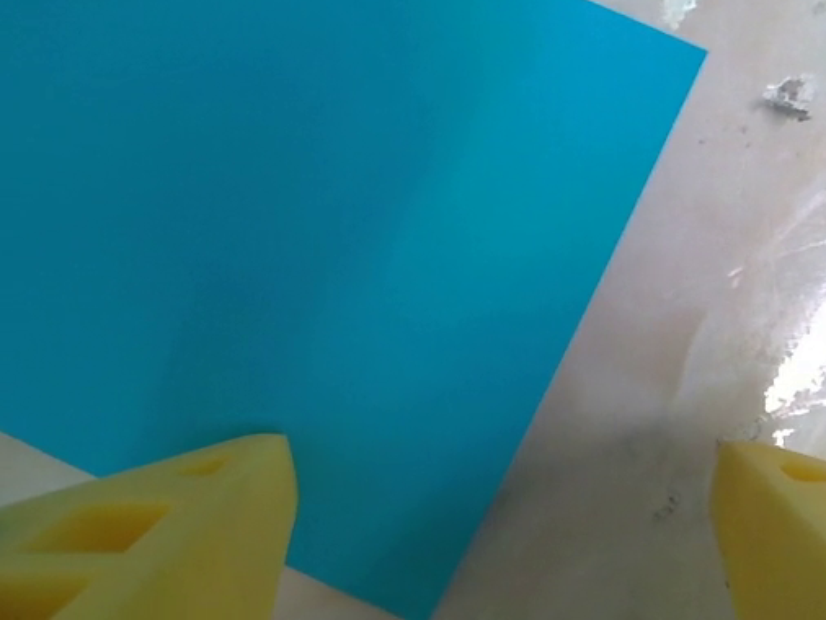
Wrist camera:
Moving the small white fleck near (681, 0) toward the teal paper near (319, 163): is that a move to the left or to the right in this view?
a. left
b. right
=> a.
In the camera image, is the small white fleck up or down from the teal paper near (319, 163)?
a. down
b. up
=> b.
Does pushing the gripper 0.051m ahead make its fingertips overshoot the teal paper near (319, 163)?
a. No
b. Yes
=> b.
